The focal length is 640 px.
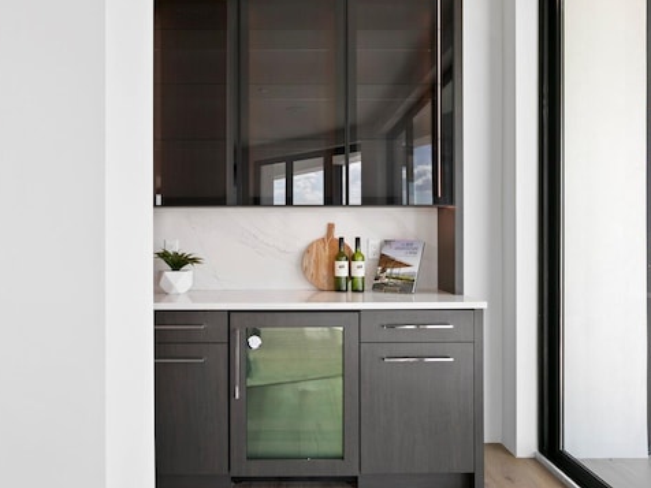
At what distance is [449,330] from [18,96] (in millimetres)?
2086

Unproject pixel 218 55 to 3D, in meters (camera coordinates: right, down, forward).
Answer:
(-0.54, -0.95, 3.19)

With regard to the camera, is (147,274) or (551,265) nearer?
(147,274)

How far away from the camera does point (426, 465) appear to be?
284 cm

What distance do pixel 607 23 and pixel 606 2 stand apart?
0.32 ft

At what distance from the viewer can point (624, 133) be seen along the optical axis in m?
2.46

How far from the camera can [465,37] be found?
342 cm

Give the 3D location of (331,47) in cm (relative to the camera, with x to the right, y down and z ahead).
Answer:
(3, -100, 322)

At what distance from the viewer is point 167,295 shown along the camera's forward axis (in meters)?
3.11

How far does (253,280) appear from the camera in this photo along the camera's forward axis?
351 centimetres

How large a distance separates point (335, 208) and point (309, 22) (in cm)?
98

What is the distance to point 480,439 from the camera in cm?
285

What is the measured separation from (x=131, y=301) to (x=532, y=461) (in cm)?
250

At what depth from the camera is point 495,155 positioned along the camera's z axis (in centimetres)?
342

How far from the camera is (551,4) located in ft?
10.4

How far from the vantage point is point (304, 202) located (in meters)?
3.20

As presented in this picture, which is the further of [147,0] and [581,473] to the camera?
[581,473]

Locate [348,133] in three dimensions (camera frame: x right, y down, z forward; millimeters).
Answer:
(113, -557, 3203)

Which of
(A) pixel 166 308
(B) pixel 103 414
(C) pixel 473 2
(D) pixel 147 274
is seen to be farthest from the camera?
(C) pixel 473 2

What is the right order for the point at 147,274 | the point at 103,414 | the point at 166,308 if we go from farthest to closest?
1. the point at 166,308
2. the point at 147,274
3. the point at 103,414

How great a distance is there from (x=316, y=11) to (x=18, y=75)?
223 centimetres

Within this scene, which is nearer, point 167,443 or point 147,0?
point 147,0

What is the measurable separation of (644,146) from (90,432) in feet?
6.74
